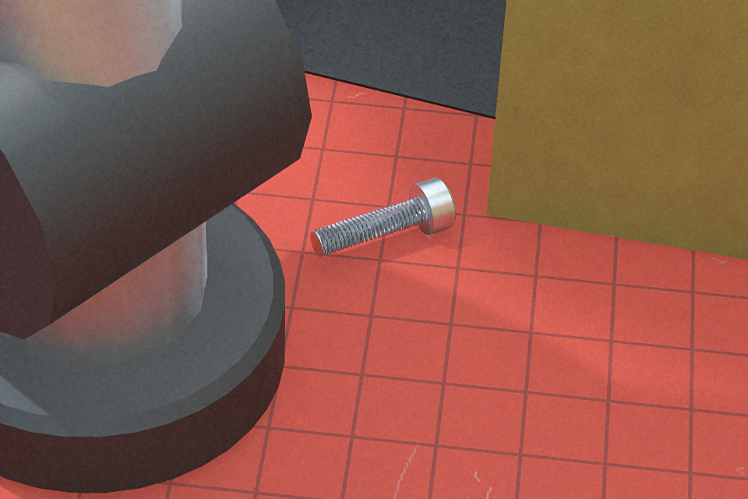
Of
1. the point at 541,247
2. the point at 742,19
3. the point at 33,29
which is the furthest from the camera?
the point at 541,247

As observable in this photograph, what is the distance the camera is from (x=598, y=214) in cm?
78.7

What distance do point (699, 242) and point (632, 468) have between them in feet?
0.344

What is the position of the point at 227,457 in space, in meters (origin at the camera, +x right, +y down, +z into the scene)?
(-0.047, 0.067, 0.716)

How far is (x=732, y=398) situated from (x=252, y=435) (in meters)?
0.161

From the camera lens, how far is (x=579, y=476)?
71.5 cm

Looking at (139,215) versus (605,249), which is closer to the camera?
(139,215)

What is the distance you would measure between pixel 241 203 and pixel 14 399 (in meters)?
0.147

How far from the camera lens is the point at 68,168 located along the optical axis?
0.615 m

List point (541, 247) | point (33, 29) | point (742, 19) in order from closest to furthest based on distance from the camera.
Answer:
1. point (33, 29)
2. point (742, 19)
3. point (541, 247)

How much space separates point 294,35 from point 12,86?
0.267 meters

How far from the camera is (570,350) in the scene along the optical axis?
75.4 cm

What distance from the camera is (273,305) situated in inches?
28.25

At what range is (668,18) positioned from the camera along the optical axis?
0.722 m

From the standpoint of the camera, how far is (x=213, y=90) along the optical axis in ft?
2.113

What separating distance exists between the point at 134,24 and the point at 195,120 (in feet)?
0.118

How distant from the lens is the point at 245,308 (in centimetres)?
71.5

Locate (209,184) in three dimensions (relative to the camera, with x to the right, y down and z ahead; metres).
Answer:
(-0.048, -0.019, 0.654)

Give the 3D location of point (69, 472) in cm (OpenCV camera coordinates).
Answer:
(-9.5, 6.9, 69.1)

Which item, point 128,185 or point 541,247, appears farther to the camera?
point 541,247

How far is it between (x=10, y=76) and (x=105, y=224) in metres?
0.049

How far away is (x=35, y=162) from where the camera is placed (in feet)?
1.998

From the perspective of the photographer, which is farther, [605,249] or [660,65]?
[605,249]
